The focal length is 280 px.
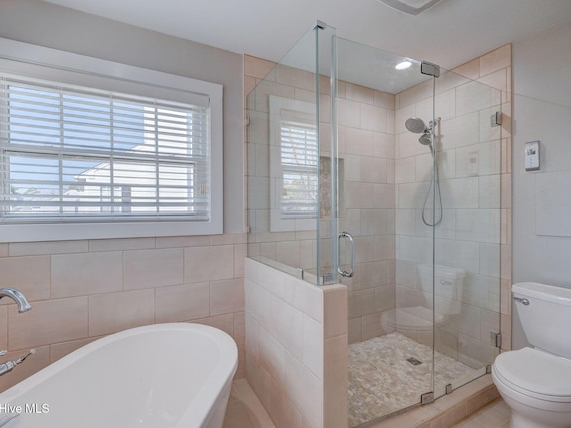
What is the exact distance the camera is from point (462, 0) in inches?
61.7

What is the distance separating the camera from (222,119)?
2022 millimetres

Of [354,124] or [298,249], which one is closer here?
[298,249]

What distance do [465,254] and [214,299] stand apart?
1991 millimetres

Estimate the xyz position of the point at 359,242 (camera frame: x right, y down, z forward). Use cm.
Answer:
(61, 23, 230)

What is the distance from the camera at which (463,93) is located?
7.10ft

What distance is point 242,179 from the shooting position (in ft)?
6.88

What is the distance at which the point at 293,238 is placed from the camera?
1.69 metres

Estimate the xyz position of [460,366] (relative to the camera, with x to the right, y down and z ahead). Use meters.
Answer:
(1.33, 1.16, 2.15)

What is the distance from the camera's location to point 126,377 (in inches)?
59.4

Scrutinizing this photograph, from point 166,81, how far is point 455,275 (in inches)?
102

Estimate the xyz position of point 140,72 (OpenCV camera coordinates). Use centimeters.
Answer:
(-93, -91, 176)

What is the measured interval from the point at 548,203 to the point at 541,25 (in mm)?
1148

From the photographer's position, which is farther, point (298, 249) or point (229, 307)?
point (229, 307)

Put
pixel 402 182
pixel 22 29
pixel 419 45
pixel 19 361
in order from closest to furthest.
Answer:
pixel 19 361
pixel 22 29
pixel 419 45
pixel 402 182

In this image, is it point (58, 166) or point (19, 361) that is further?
point (58, 166)

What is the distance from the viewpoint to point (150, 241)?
181 cm

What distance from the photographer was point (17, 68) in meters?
1.48

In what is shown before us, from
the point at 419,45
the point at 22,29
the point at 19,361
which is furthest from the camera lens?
the point at 419,45

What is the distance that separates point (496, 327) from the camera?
2166 mm

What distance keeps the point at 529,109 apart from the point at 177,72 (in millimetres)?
2437

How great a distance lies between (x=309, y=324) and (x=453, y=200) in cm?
169

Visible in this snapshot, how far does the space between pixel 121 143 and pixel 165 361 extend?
4.46 ft
